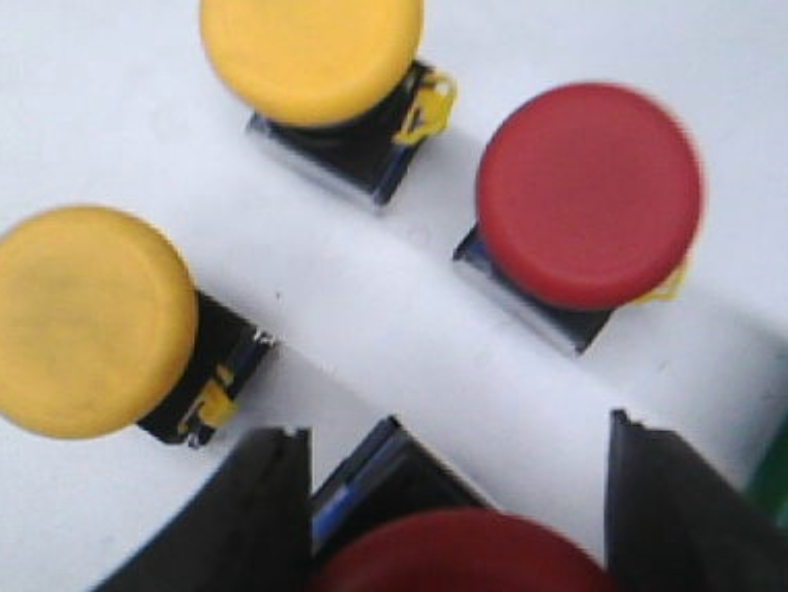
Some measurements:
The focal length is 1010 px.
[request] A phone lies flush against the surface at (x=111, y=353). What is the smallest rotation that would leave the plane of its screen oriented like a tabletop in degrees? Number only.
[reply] 3
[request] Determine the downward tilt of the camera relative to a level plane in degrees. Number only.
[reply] 82
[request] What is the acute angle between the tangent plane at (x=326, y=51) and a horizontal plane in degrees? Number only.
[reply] 4
